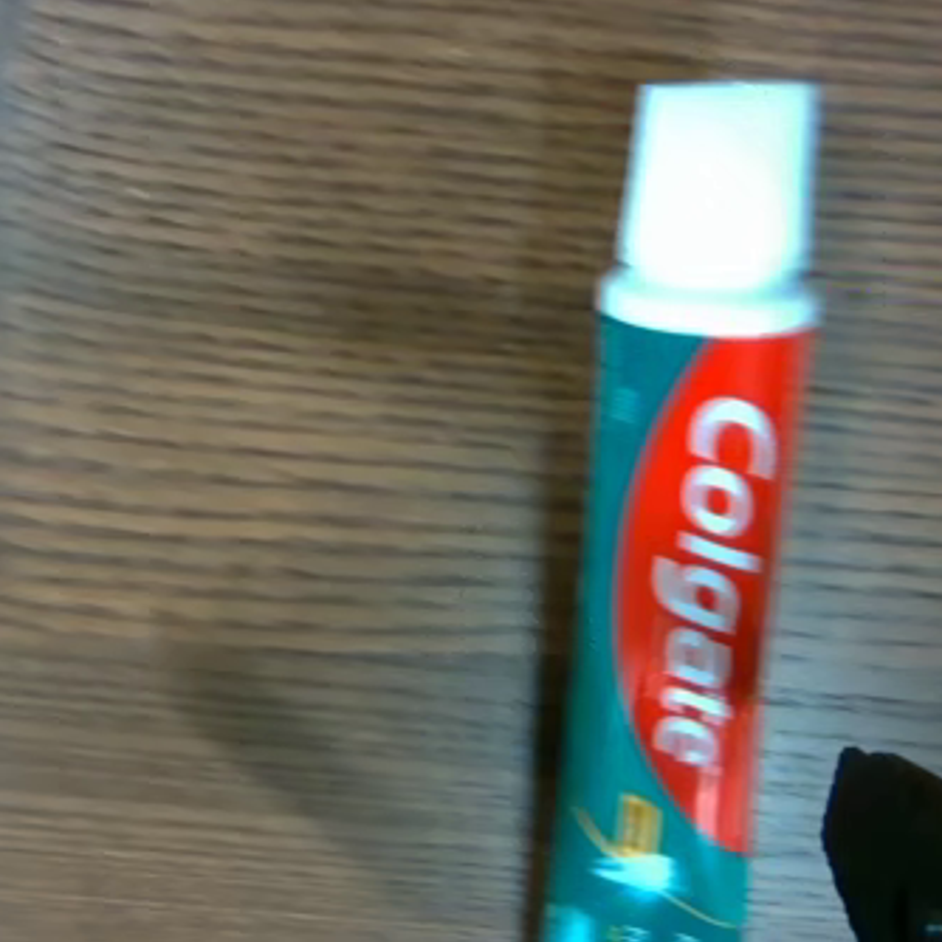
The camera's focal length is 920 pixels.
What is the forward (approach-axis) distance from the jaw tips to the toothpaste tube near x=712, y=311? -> I'd say 1.5 cm.
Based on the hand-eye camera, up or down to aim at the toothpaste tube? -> Move up in the image.
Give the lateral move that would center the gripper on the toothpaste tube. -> About 2.9 cm to the right, I think.
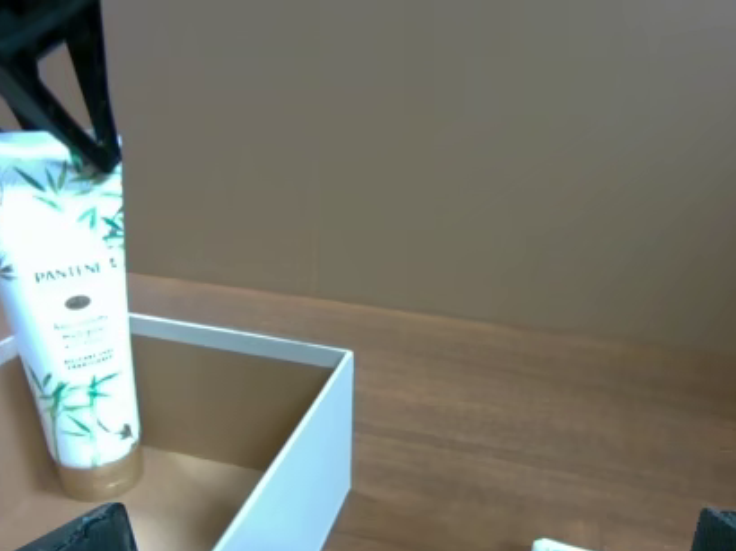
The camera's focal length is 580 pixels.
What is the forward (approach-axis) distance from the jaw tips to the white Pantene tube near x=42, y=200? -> I'd say 20.7 cm.
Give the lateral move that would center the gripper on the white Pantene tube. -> About 19.0 cm to the left, I think.
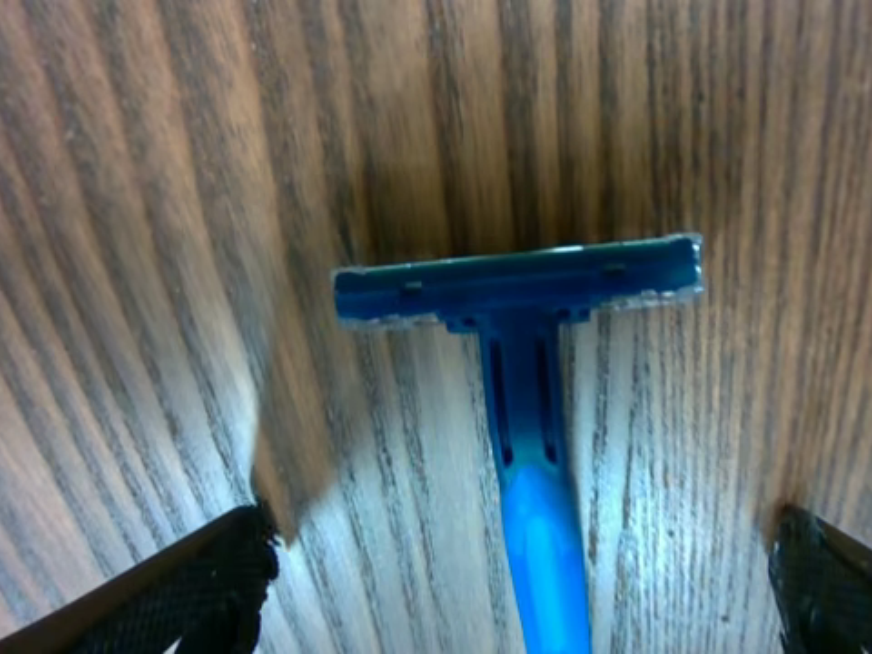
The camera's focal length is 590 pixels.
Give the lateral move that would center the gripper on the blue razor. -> About 0.1 cm to the left, I think.
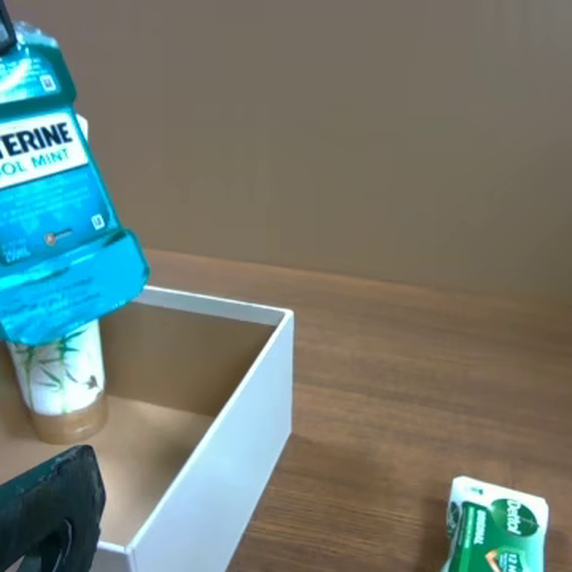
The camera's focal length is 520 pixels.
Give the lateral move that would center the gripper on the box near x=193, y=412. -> About 12.8 cm to the left, I think.
